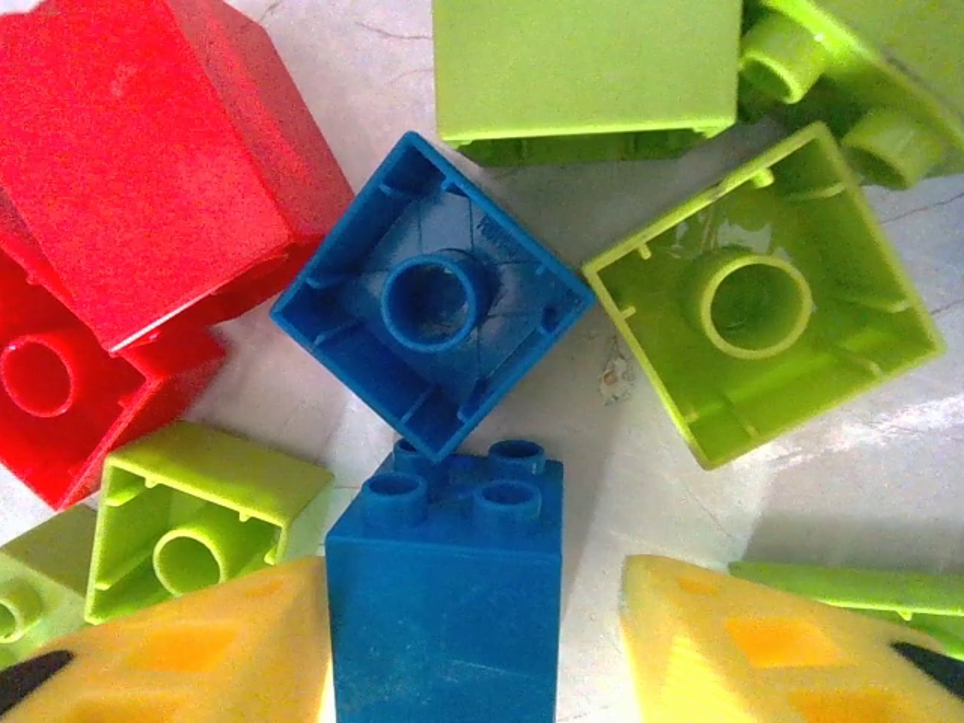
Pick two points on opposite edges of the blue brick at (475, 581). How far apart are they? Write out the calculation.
Actual size ≈ 3.1 cm
Edge pixels: (329, 581), (561, 581)
Apparent size = 561 - 329 = 232 px
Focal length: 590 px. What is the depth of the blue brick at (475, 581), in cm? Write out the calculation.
Distance = focal length * actual size / apparent size = 590 * 3.1 / 232 = 7.9 cm
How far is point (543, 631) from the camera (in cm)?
7.5
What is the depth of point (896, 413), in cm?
9.3
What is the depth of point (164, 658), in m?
0.07
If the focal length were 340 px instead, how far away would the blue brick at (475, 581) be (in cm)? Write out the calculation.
Distance = focal length * actual size / apparent size = 340 * 3.1 / 232 = 4.5 cm
